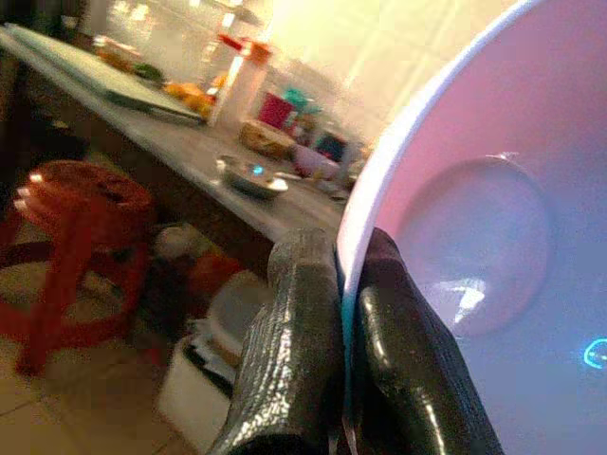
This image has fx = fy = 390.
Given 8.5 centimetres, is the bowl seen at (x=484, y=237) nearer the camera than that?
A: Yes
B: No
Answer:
B
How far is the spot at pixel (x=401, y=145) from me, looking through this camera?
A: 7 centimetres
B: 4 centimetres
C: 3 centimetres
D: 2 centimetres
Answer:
A
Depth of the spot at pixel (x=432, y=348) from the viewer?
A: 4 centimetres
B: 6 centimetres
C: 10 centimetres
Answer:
B
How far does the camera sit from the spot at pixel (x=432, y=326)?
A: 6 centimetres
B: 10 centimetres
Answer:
A
